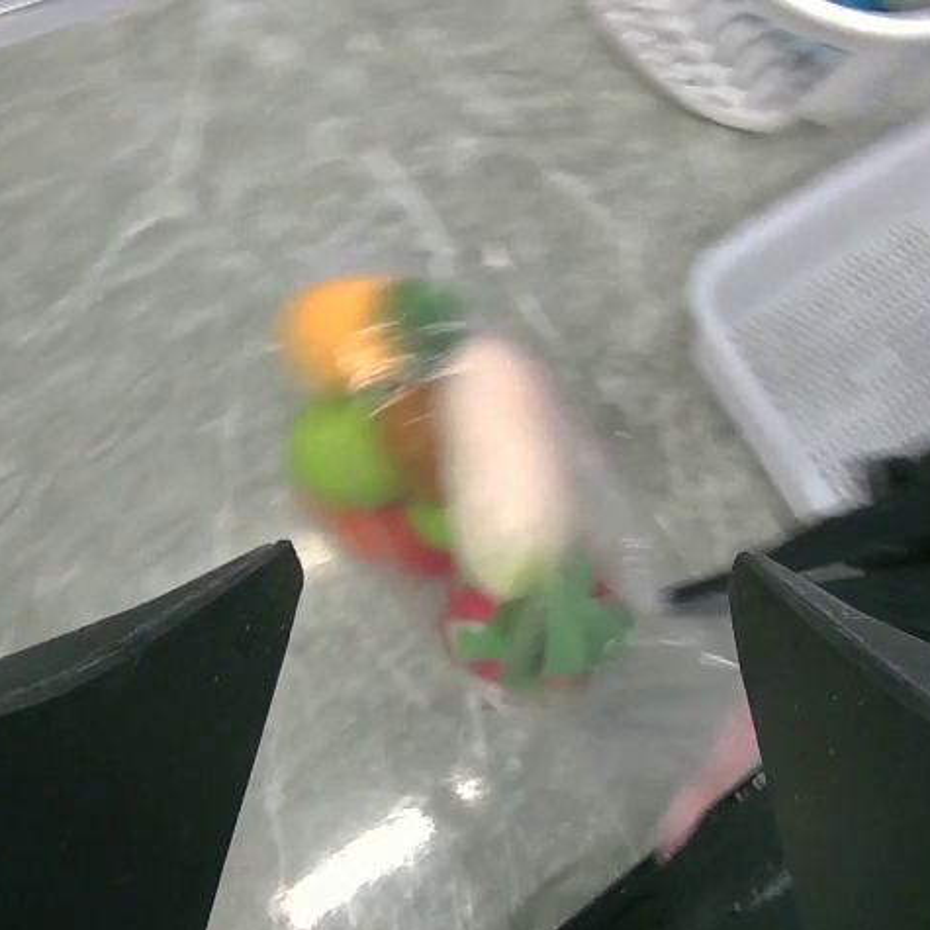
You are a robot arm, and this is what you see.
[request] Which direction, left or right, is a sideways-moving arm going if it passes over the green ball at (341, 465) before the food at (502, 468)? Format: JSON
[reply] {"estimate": "right"}
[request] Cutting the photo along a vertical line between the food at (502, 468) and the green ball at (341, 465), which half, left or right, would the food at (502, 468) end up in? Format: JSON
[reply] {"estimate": "right"}
